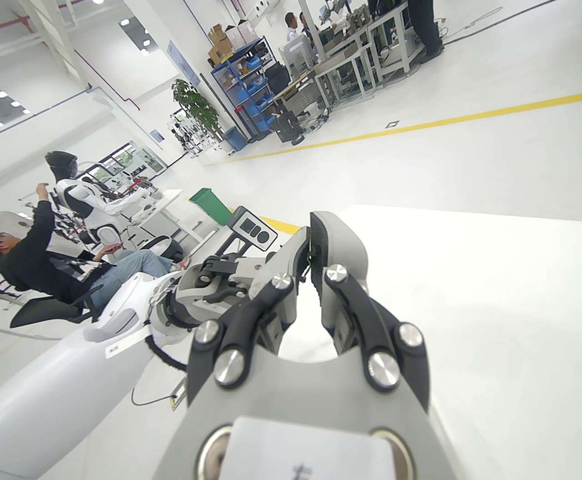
Prompt: Estimate the camera's range to the point at column 173, row 115. I need it in feet. Number only.
Response: 17.8

Prompt: Nearer to camera: the point at column 261, row 232, or the point at column 131, row 142?
Response: point at column 261, row 232

Prompt: Hey, which is nearer the camera, the point at column 471, row 251 or the point at column 489, row 302?
Response: point at column 489, row 302

